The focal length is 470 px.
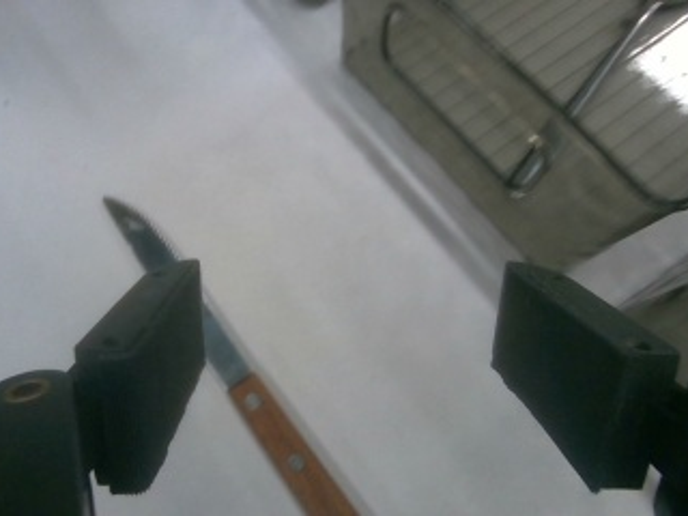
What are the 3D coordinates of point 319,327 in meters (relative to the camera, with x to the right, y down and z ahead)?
(-0.011, 0.029, 0.196)

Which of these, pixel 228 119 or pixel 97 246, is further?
pixel 228 119

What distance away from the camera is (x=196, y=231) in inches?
8.16

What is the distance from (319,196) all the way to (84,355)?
0.522 ft

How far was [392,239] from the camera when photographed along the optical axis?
0.688 feet

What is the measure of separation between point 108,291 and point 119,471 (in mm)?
150

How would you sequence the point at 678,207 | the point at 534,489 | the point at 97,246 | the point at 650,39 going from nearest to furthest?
the point at 678,207 → the point at 534,489 → the point at 97,246 → the point at 650,39

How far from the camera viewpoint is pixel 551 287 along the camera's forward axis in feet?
0.289

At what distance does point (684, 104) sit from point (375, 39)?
15.5 centimetres

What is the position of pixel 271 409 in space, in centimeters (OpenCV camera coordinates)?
(-2.9, 6.0, 18.3)

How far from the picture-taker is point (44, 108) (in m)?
0.224

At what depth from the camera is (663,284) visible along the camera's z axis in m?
0.204

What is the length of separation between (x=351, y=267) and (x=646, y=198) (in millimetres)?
108

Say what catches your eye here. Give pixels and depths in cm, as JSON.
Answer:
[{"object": "knife", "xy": [218, 349], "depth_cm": 18.9}]

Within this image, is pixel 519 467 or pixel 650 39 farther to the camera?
pixel 650 39

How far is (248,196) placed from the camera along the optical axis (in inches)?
8.41

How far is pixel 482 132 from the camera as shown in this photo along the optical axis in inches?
7.06

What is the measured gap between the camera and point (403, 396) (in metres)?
0.189
